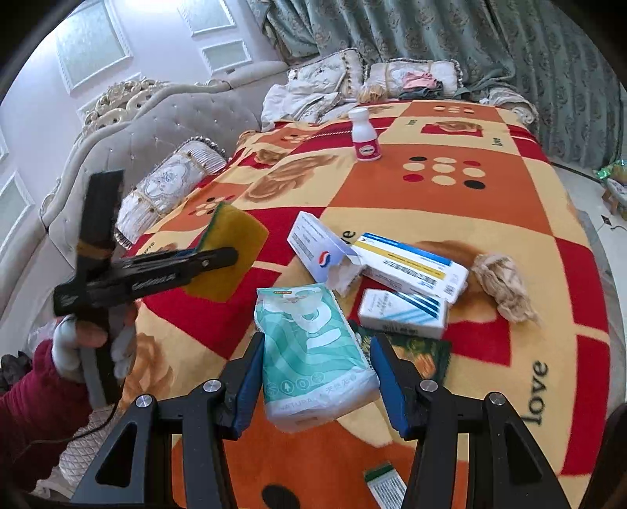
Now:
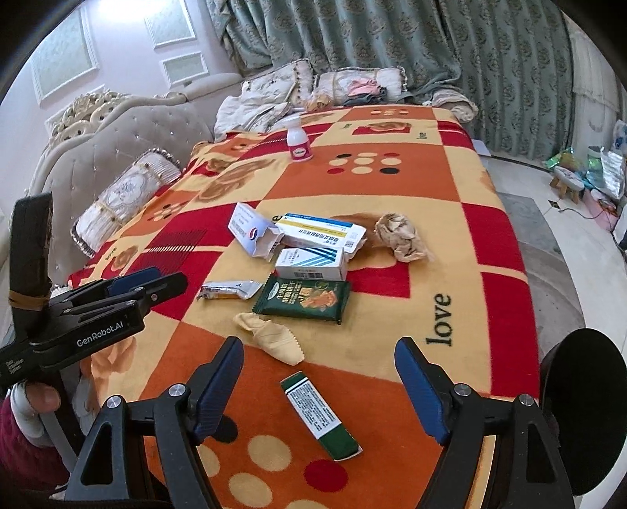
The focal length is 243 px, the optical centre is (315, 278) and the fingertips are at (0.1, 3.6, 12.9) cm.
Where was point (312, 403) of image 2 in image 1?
[398, 498]
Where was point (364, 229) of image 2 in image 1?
[465, 270]
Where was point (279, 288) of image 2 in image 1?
[362, 343]
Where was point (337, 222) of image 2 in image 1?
[432, 256]
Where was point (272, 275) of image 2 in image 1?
[351, 321]
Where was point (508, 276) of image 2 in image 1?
[598, 340]
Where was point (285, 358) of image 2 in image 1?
[370, 438]
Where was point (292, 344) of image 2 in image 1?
[379, 423]
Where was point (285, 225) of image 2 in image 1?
[365, 250]
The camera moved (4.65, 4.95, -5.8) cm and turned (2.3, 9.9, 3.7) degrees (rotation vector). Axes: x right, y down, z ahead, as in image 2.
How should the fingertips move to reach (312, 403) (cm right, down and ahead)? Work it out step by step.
Match in image 1: (398, 498)
Lens distortion: too large to triangulate
Depth by eye ≈ 15.8 cm
Right of the camera ≈ -0.2 cm
Down from the camera ≈ 9.0 cm
Offset = (right, down, depth) - fingertips = (-0.2, 9.0, 15.8) - (0.1, 3.6, 12.9) = (-0.3, 5.4, 2.9) cm
Would closing now pinch that exact spot? no
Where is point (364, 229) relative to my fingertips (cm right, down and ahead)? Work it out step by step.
Match in image 1: (465, 270)
Lens distortion: too large to triangulate
Depth by eye ≈ 27.0 cm
Right of the camera ≈ 5.7 cm
Down from the camera ≈ -5.6 cm
Offset = (right, down, depth) - fingertips = (5.7, -5.6, 27.0) - (0.1, 3.6, 12.9) = (5.6, -9.2, 14.1) cm
Would closing now pinch that exact spot? no
